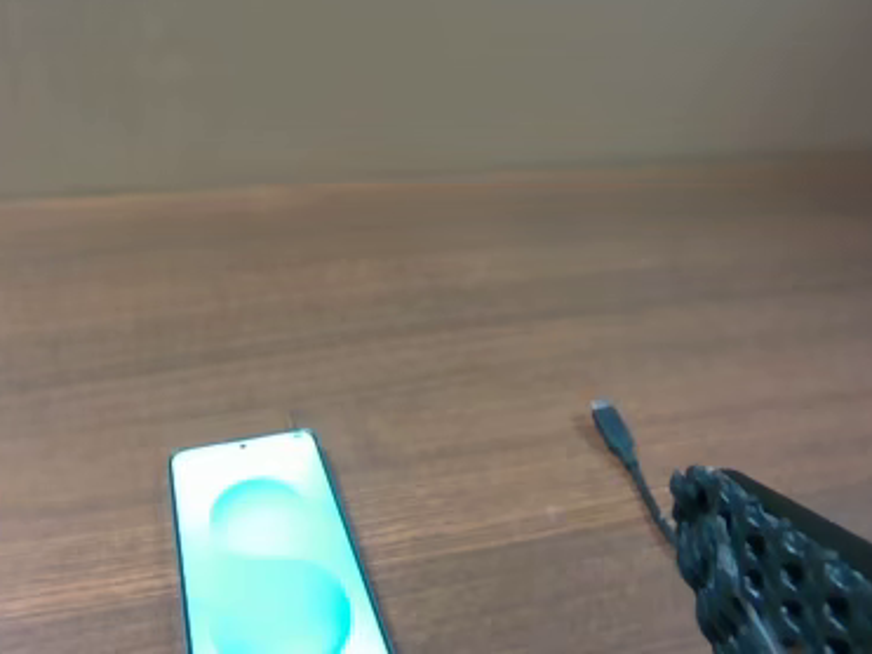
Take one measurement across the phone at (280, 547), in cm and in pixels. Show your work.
Physical size ≈ 6.8 cm
Edge pixels: (178, 559), (349, 540)
Size in the image = √((349 - 178)² + (559 - 540)²) = 172 px
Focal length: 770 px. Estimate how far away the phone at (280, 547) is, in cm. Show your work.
Depth = focal length × physical size / size in the image = 770 × 6.8 / 172 = 30.4 cm
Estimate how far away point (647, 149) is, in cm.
71.4
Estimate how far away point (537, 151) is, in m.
0.686
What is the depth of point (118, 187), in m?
0.609
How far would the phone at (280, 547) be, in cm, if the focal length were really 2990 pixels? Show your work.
Depth = focal length × physical size / size in the image = 2990 × 6.8 / 172 = 118.2 cm
